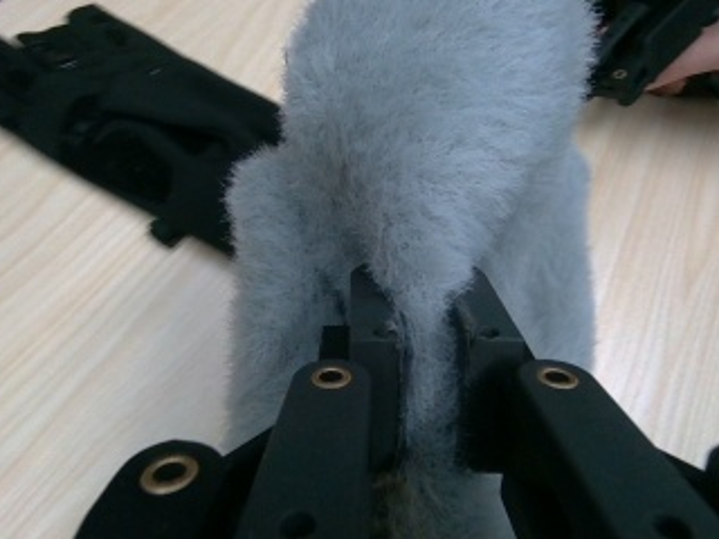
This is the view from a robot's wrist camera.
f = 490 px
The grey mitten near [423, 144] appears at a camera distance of 4in.
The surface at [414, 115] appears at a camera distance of 4in.
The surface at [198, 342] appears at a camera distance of 8in.
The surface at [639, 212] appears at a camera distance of 11in.
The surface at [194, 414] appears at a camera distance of 8in.
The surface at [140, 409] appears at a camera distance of 8in.
